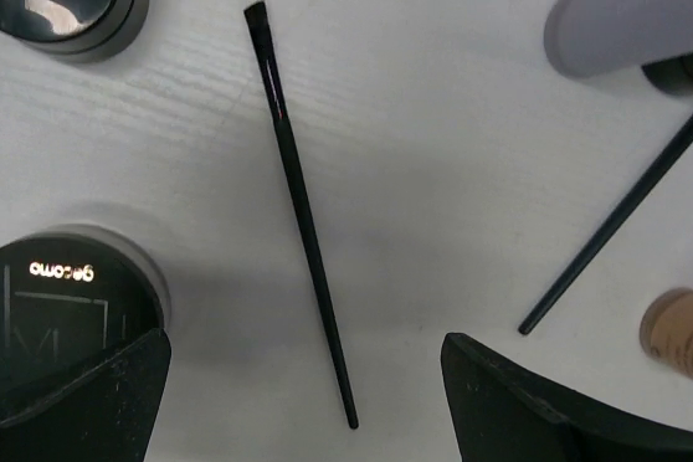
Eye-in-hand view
| measured fingertip distance to the tan bottle | 15.6 centimeters |
